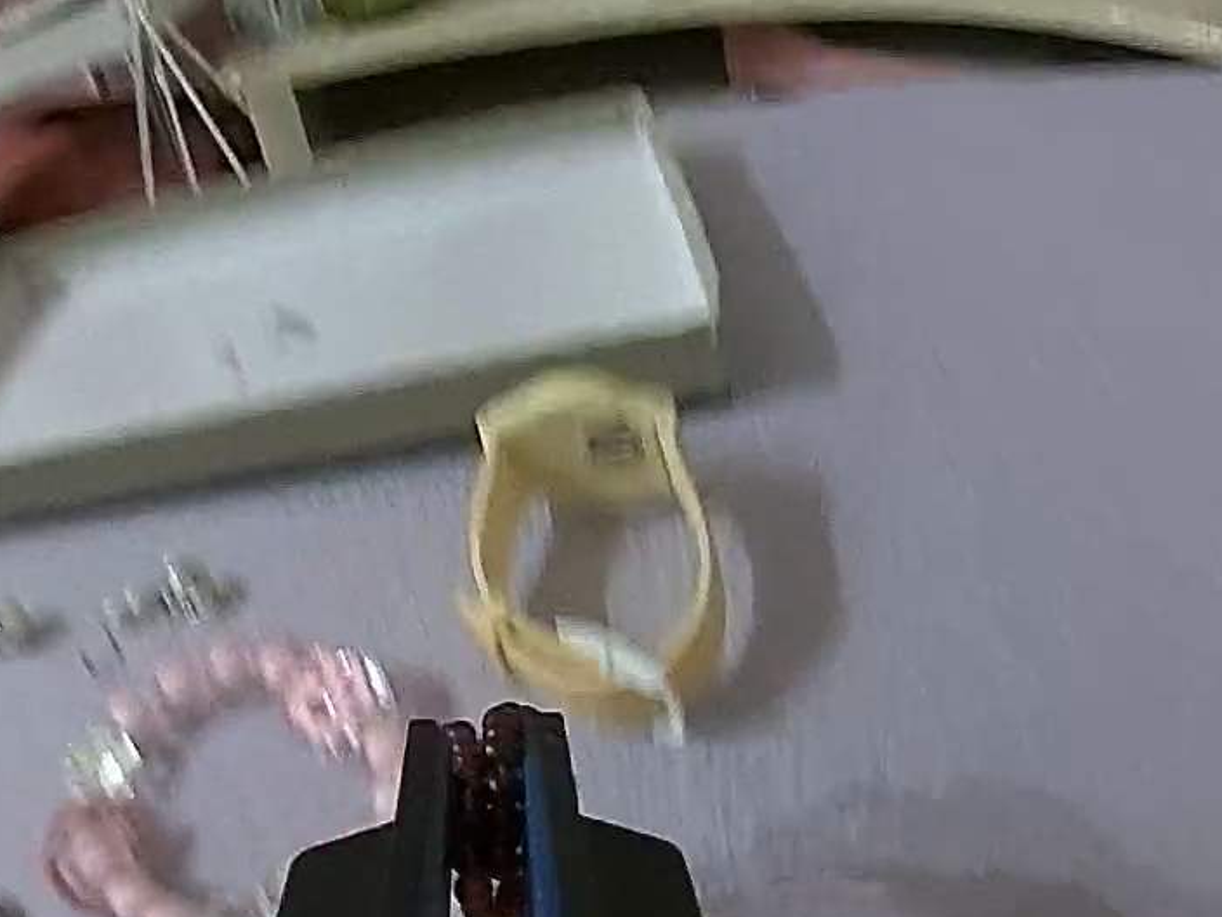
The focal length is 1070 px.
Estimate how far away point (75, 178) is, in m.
0.827
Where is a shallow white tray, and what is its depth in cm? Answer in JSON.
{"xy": [337, 313], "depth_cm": 37.3}
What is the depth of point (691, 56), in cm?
78.8
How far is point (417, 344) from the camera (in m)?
0.343
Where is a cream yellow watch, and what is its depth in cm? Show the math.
Pixel: (570, 440)
Edge pixels: (469, 539), (716, 563)
Size in pixels = sqrt((716 - 469)**2 + (563 - 539)**2) = 248 px
Physical size ~ 5.7 cm
Distance = focal length * physical size / size in pixels = 1070 * 5.7 / 248 = 24.6 cm
